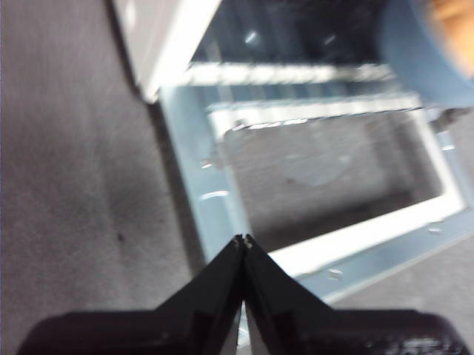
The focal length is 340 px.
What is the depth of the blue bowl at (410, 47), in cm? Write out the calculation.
Real size ≈ 3.8 cm
Opposite edges: (397, 74), (442, 46)
Size in pixels = √((442 - 397)² + (74 - 46)²) = 53 px
Distance from the camera = focal length · real size / size in pixels = 340 · 3.8 / 53 = 24.4 cm
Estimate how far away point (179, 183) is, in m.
0.250
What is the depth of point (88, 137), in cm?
23.1
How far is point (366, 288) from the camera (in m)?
0.295
